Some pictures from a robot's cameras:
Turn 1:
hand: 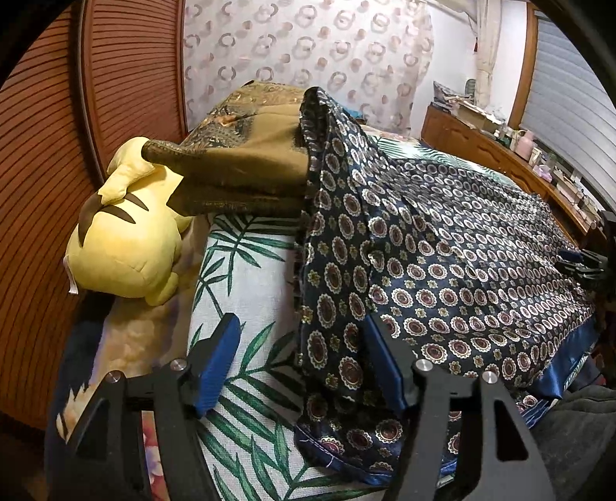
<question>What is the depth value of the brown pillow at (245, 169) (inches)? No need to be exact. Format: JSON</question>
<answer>{"value_in": 7}</answer>
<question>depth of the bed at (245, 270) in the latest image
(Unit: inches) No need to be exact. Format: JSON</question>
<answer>{"value_in": 6}</answer>
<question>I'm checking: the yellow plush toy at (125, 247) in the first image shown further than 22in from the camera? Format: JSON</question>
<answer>{"value": false}</answer>
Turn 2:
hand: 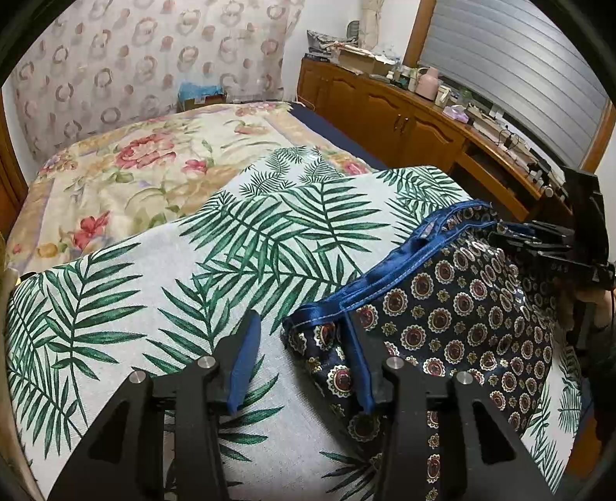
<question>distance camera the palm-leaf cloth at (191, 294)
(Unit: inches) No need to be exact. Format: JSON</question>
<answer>{"value_in": 5}</answer>
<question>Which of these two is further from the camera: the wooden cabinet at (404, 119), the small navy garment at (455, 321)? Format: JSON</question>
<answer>{"value": "wooden cabinet"}</answer>
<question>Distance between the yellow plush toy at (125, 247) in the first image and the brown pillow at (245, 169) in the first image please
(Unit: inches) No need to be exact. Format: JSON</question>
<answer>{"value_in": 11}</answer>
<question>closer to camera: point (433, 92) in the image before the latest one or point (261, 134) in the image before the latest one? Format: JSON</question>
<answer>{"value": "point (261, 134) in the image before the latest one"}</answer>
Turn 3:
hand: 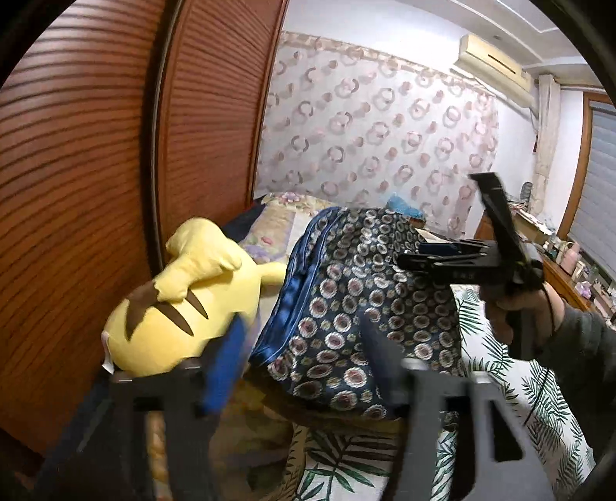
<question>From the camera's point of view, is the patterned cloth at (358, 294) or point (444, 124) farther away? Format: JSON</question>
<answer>{"value": "point (444, 124)"}</answer>
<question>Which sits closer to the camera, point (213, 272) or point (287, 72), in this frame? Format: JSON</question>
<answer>{"value": "point (213, 272)"}</answer>
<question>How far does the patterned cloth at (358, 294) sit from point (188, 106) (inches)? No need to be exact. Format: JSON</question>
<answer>{"value_in": 25}</answer>
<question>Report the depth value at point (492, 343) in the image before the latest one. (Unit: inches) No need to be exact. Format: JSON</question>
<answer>{"value_in": 5}</answer>
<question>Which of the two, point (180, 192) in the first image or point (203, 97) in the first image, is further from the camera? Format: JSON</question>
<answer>{"value": "point (203, 97) in the first image"}</answer>
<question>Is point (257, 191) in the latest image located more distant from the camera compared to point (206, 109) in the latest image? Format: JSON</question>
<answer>{"value": true}</answer>
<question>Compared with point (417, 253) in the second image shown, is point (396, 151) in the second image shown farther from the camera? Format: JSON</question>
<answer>{"value": true}</answer>
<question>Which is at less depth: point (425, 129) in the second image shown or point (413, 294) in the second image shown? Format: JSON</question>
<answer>{"value": "point (413, 294) in the second image shown"}</answer>
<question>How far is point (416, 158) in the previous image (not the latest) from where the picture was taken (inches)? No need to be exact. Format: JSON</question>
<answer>{"value_in": 47}</answer>
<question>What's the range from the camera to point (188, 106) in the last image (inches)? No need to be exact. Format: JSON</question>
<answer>{"value_in": 20}</answer>
